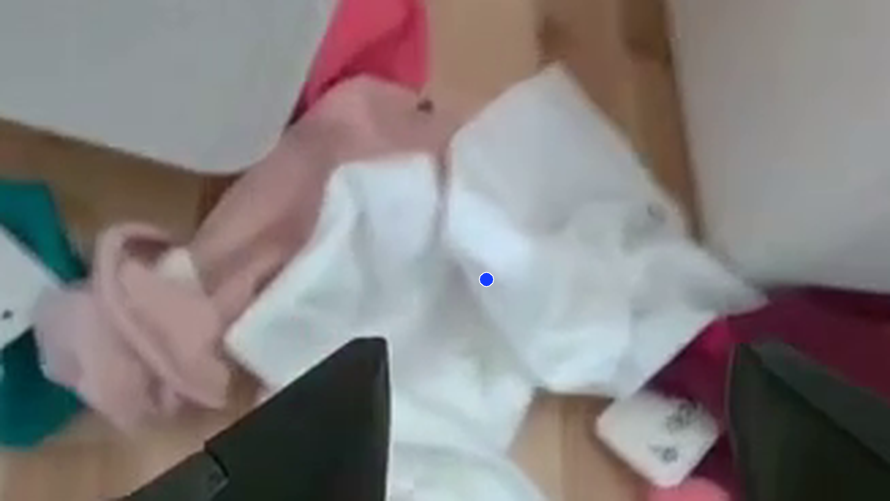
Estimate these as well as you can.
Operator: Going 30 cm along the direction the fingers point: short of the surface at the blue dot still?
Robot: No
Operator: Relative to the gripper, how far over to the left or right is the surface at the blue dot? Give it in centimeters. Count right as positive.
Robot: -0.6
